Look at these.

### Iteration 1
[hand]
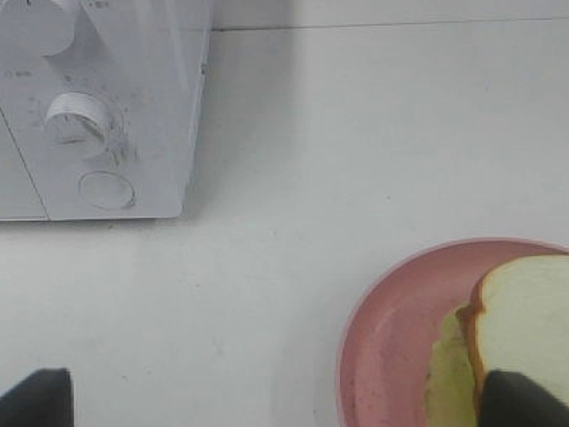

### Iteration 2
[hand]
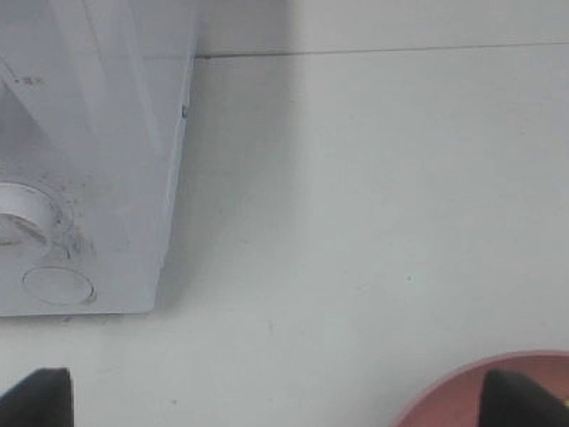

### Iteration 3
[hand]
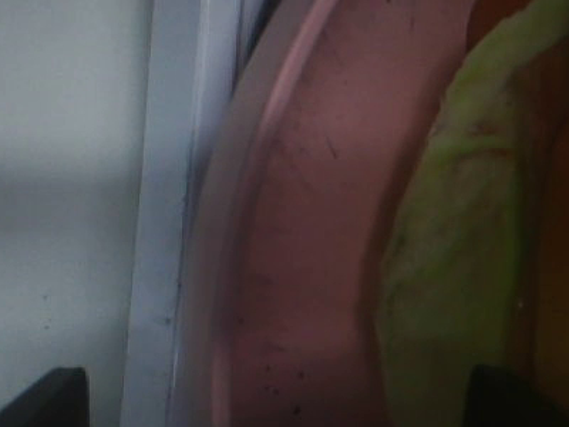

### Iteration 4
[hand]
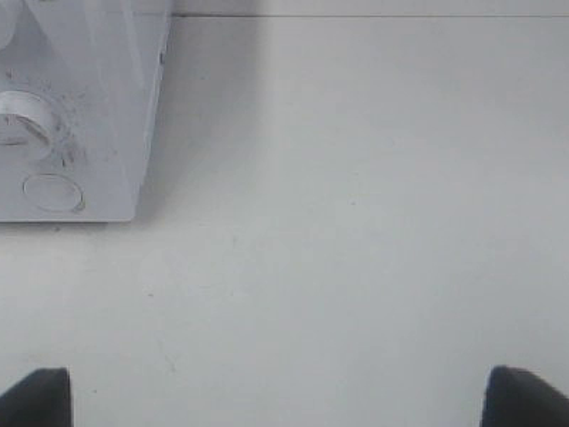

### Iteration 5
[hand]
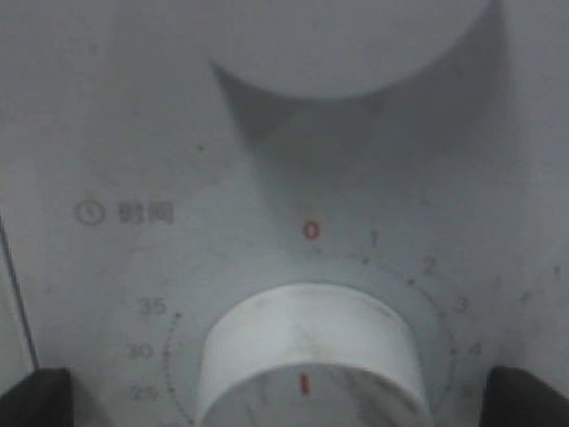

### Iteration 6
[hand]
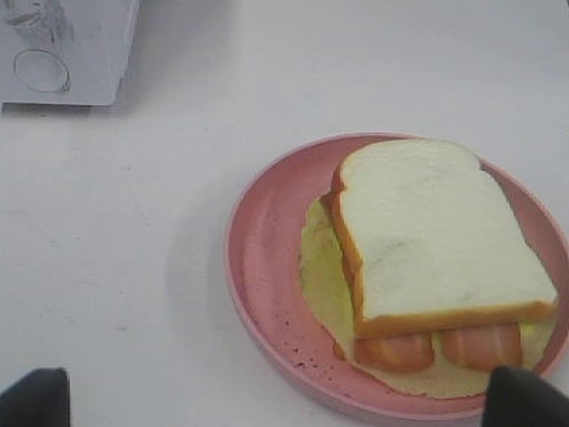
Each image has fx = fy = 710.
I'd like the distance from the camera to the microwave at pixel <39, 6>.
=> About 17.1in.
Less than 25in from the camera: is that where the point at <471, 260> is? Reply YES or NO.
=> YES
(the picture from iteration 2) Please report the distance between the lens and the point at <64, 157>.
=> It's 11.8in away.
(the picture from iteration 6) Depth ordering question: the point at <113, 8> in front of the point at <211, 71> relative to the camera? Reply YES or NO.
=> YES
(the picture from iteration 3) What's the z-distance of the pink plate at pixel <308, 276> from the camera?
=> 5.9in or so.
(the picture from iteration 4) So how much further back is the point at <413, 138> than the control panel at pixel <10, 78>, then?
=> I'd say 6.7in.
